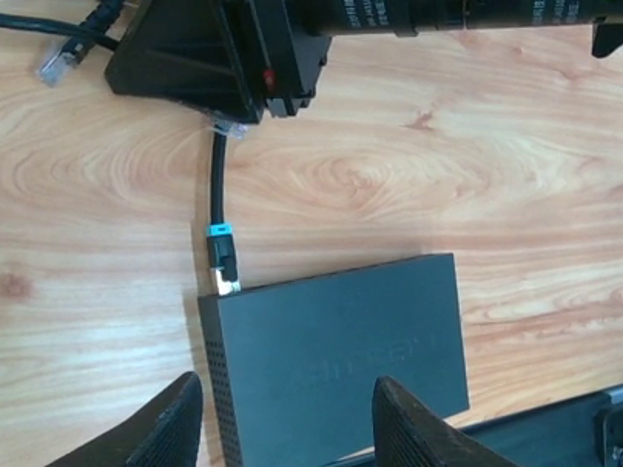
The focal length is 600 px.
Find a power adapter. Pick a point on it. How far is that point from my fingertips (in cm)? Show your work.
Where the fingertips would meet: pixel (286, 392), depth ≈ 14.9 cm
Power adapter: pixel (299, 350), depth ≈ 31.0 cm
Forward = object depth - fingertip depth = 31.0 - 14.9 = 16.1 cm
Right of the fingertips ≈ 0.6 cm
Down from the fingertips ≈ 0.1 cm
Distance = sqrt(forward^2 + right^2 + down^2) = sqrt(16.1^2 + 0.6^2 + 0.1^2) = 16.1 cm
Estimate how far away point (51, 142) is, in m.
0.269
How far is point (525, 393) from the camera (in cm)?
44.1
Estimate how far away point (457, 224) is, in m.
0.399
